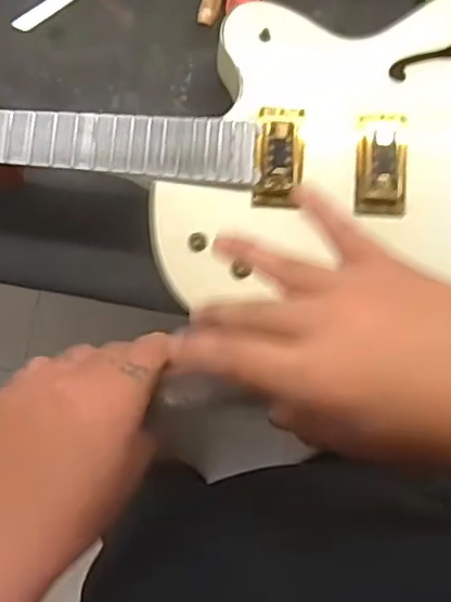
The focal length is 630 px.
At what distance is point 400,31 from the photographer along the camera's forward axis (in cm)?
57.1

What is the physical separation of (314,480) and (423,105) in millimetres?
369

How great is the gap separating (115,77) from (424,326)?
501mm

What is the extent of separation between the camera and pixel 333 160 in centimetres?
56.6

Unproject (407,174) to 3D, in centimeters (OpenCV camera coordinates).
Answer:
(16.4, -11.7, 57.0)

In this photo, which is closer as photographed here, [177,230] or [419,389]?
[419,389]

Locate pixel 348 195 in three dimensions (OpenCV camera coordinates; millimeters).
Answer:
(110, -97, 562)

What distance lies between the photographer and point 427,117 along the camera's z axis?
571 millimetres

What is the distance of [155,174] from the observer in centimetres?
55.8

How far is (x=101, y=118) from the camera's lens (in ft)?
1.83

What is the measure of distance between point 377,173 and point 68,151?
0.28 metres

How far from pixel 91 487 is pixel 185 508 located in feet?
0.20

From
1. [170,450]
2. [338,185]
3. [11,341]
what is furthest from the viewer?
[11,341]

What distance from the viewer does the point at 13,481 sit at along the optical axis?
13.34 inches

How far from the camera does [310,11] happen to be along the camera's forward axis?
67.8 centimetres

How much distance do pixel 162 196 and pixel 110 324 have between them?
78.6cm

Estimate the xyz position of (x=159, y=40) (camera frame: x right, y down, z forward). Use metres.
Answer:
(-0.074, -0.295, 0.669)

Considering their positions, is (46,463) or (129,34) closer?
(46,463)

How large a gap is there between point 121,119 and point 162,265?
0.14 meters

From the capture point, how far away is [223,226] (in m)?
0.57

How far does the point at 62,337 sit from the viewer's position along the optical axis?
4.108 feet

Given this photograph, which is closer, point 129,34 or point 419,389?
point 419,389

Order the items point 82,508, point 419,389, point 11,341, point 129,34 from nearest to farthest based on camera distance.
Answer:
point 419,389, point 82,508, point 129,34, point 11,341
